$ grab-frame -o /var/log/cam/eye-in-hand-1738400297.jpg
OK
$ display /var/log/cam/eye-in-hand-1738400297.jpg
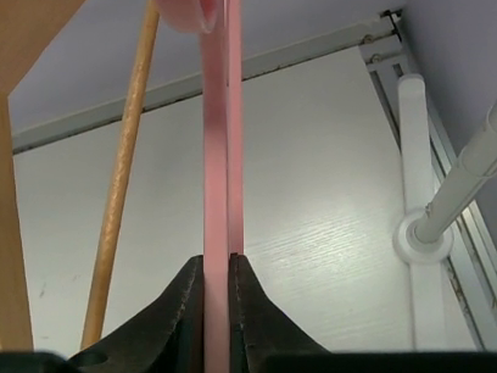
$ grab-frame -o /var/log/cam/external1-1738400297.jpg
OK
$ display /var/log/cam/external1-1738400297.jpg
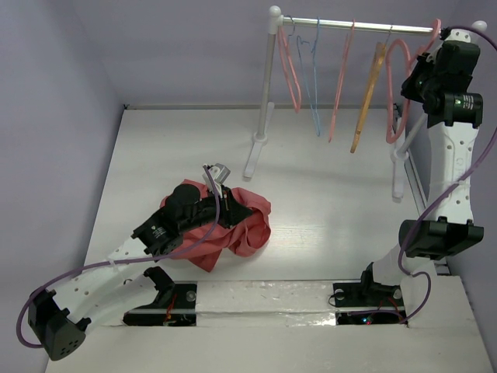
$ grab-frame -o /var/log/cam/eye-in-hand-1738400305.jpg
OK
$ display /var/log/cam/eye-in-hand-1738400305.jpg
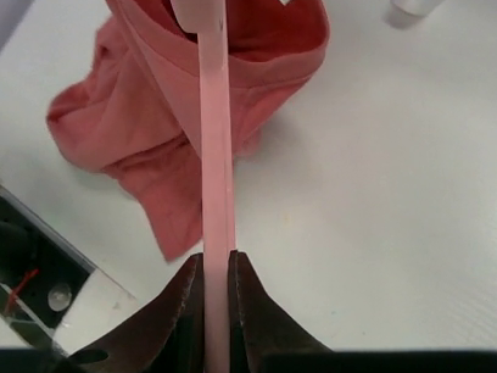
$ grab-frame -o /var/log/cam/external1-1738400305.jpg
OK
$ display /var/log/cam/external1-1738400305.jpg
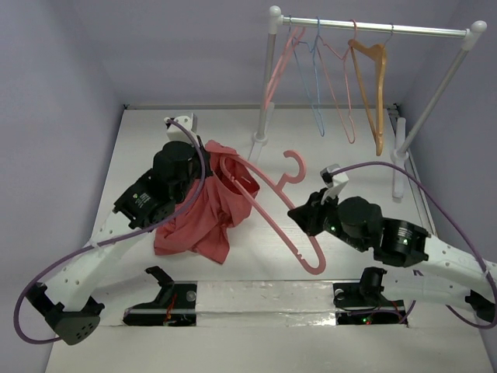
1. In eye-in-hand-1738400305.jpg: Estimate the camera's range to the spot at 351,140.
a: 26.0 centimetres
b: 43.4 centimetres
b
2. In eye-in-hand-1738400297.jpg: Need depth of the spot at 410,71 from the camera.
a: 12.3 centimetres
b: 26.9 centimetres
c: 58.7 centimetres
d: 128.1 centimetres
c
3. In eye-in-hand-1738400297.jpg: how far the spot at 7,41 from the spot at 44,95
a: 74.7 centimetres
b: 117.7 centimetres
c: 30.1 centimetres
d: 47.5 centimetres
d
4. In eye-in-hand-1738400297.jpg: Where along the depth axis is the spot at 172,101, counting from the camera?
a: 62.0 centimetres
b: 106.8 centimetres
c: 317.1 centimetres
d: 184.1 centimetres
a
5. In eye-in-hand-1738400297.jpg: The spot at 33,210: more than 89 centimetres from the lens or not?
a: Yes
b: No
b
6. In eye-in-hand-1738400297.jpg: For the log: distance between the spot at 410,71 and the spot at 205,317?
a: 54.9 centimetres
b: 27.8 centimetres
a
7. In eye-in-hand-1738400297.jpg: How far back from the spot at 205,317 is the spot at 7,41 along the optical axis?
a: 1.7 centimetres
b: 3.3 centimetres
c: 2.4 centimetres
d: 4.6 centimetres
d
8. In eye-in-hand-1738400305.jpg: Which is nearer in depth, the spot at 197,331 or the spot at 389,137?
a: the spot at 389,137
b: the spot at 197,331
b
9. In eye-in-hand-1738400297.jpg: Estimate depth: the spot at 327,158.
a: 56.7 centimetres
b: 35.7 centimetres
a
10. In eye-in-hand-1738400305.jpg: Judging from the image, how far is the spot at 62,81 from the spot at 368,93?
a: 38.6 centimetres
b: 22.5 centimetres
a
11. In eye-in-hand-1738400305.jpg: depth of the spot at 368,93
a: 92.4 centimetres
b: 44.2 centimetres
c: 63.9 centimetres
b
